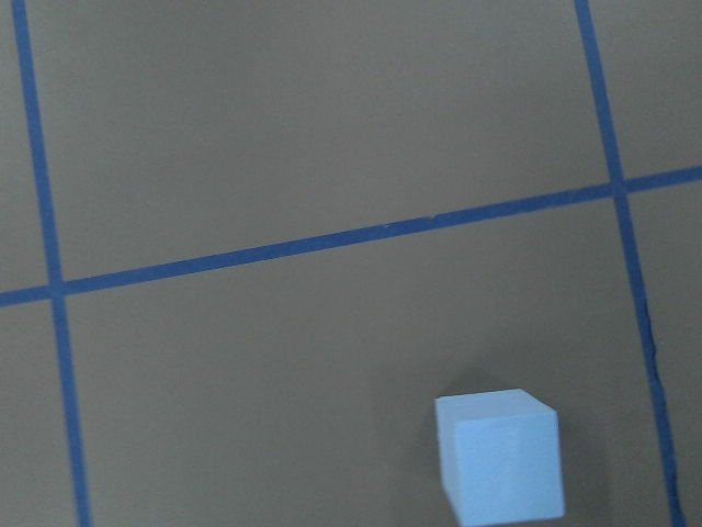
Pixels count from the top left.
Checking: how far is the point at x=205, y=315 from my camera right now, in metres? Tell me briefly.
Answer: Approximately 0.327 m.
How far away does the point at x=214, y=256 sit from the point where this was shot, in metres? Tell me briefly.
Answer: 0.329 m or so.
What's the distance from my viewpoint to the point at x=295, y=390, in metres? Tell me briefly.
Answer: About 0.326 m.
